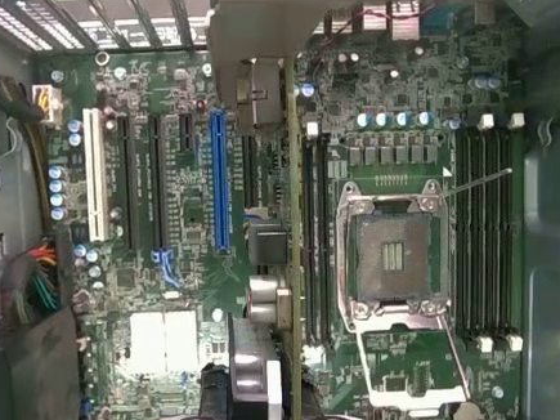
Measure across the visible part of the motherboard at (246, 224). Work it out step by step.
Real size ≈ 31.4 cm
Opposite edges: (57, 224), (520, 224)
Size in the image = 520 - 57 = 463 px
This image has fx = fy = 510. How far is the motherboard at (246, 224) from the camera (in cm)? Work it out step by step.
Distance from the camera = focal length · real size / size in the image = 510 · 31.4 / 463 = 34.6 cm
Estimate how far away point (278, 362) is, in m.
0.122
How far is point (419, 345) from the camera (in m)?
0.349
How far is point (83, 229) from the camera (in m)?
0.336
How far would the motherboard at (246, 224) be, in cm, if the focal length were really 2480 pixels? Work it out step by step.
Distance from the camera = focal length · real size / size in the image = 2480 · 31.4 / 463 = 168.2 cm
